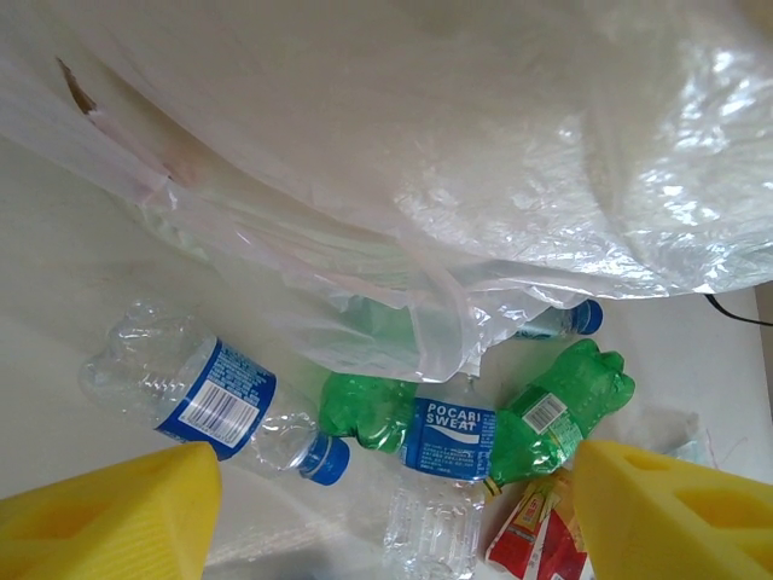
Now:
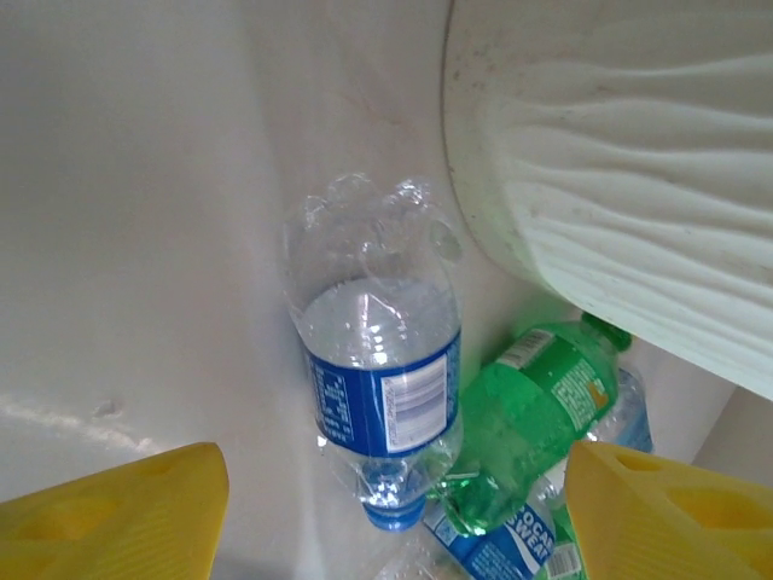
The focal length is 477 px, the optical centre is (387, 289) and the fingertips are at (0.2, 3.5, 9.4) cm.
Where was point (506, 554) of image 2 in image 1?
[440, 444]
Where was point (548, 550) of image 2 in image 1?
[477, 421]
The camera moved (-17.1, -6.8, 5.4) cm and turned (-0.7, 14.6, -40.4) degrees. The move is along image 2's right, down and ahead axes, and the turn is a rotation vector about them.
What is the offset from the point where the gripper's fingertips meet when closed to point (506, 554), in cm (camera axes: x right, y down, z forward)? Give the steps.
Match in image 1: (440, 444)
Lens distortion: small
With the camera's turn undone = (440, 444) rotated by (0.7, -14.6, 40.4) degrees = (213, 398)
Shift in x = 213 − 506 = -293 px
Pixels from centre = 213 − 387 = -174 px
Depth = (focal length × move right − pixels from centre × move ahead) / shift = (477 × (-17.1) − (-174) × 5.4) / (-293) = (-8156.7 − (-939.6)) / (-293) = -7217.1 / (-293) = 24.6 cm
Right of the camera = (x − centre x) × depth / focal length = (506 − 387) × 24.6 / 477 = 6.1 cm
Down from the camera = (y − centre y) × depth / focal length = (554 − 289) × 24.6 / 477 = 13.7 cm
Offset = (right, down, depth) − fingertips = (6.1, 13.7, 24.6) − (0.2, 3.5, 9.4) = (5.9, 10.2, 15.2) cm
Between the fingers? no
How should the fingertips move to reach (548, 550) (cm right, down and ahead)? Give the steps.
Match in image 1: (477, 421)
Lens distortion: small
With the camera's turn undone = (477, 421) rotated by (0.7, -14.6, 40.4) degrees = (259, 402)
Shift in x = 259 − 548 = -289 px
Pixels from centre = 259 − 387 = -128 px
Depth = (focal length × move right − pixels from centre × move ahead) / shift = (477 × (-17.1) − (-128) × 5.4) / (-289) = (-8156.7 − (-691.2)) / (-289) = -7465.5 / (-289) = 25.8 cm
Right of the camera ≈ 8.9 cm
Down from the camera ≈ 14.3 cm
Offset = (right, down, depth) − fingertips = (8.9, 14.3, 25.8) − (0.2, 3.5, 9.4) = (8.7, 10.8, 16.4) cm
Between the fingers? no
